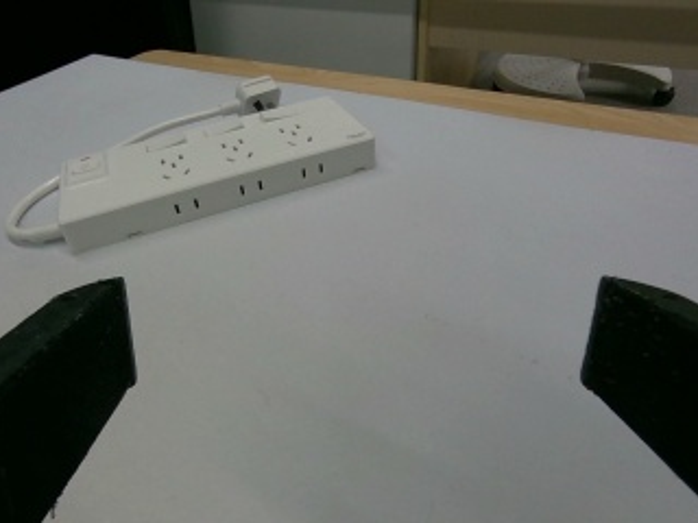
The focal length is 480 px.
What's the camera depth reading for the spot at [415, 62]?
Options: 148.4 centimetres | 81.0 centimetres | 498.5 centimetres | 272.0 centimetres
148.4 centimetres
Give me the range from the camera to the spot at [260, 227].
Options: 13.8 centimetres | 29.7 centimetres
29.7 centimetres
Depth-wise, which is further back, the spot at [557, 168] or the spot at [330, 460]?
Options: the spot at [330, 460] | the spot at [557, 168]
the spot at [557, 168]
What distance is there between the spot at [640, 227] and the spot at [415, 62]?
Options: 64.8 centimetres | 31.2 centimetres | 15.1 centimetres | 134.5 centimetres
134.5 centimetres
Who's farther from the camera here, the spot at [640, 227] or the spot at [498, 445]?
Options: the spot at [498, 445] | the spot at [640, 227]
the spot at [640, 227]
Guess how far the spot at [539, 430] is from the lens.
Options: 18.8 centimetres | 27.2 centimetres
18.8 centimetres
